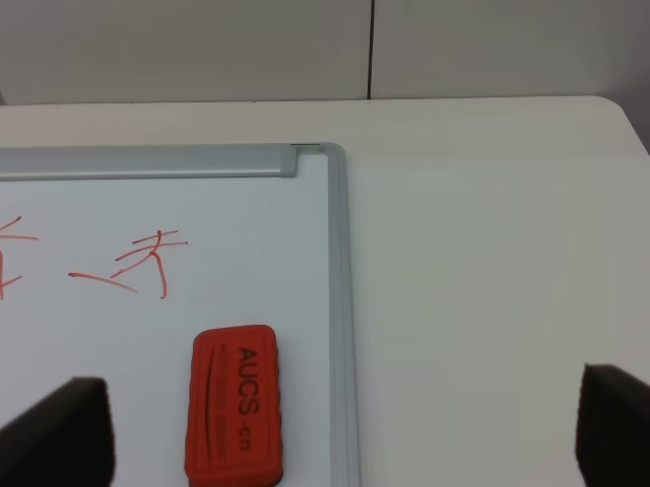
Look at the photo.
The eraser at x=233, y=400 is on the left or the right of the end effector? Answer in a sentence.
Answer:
Relative to my fingers, the eraser at x=233, y=400 is on my left.
